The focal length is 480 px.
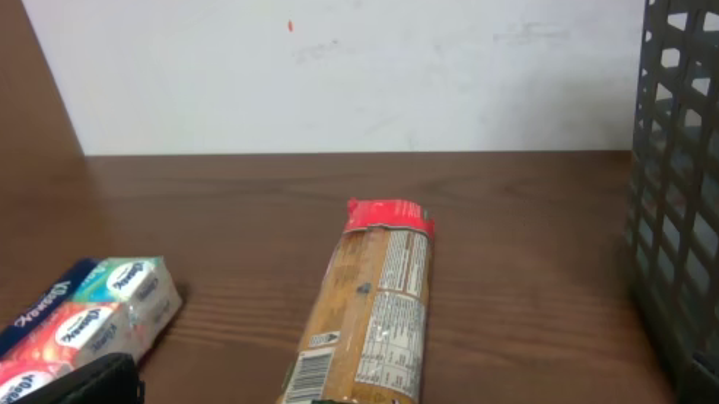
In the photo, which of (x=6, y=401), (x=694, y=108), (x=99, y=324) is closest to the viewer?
(x=694, y=108)

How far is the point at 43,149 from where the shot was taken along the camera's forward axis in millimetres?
653

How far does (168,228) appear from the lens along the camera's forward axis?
20.35 inches

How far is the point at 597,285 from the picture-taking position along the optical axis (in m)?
0.378

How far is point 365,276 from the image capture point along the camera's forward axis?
0.363 metres

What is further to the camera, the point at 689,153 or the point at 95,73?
the point at 95,73

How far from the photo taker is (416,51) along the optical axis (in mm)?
563

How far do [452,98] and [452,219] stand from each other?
179 millimetres

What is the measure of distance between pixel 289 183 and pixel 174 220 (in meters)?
0.140

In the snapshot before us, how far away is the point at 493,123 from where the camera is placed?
591mm

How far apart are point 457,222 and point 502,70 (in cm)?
20.6

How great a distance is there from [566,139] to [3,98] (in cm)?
70.4

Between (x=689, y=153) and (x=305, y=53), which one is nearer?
(x=689, y=153)

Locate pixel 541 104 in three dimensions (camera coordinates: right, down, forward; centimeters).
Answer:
(22.0, -11.8, 56.9)

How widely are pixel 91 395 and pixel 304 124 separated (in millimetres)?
583

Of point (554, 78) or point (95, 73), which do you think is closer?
point (554, 78)

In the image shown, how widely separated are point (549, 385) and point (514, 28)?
39.3 cm

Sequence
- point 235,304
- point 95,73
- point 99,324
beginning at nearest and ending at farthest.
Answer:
point 99,324, point 235,304, point 95,73

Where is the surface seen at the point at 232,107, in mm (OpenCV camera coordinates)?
(-169, -126, 640)

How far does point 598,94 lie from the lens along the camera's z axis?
0.551 metres

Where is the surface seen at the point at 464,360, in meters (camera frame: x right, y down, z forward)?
(0.073, 0.110, 0.324)

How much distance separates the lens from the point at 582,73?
0.543 m

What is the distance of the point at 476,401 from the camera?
0.295 metres
